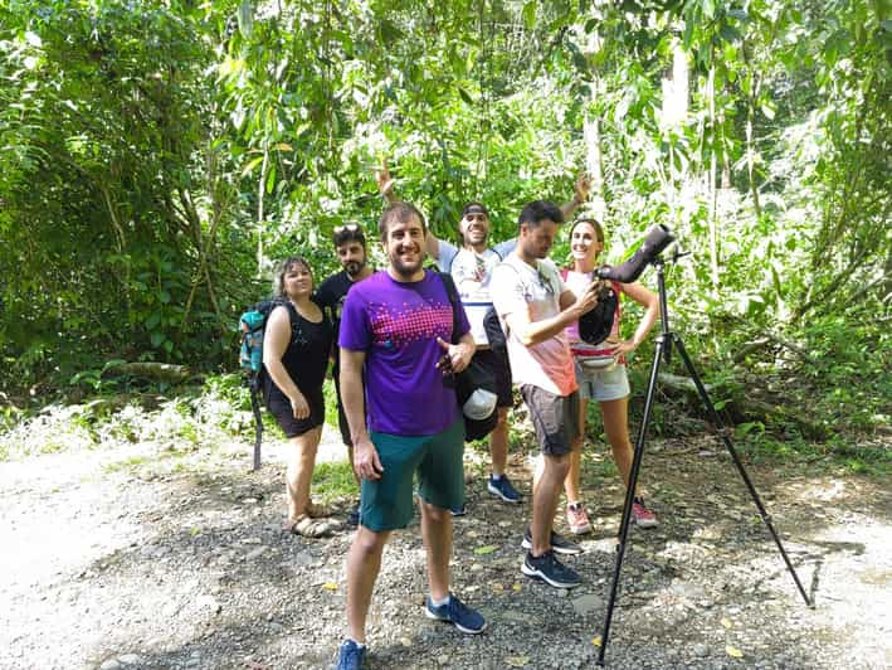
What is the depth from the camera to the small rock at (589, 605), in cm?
310.2
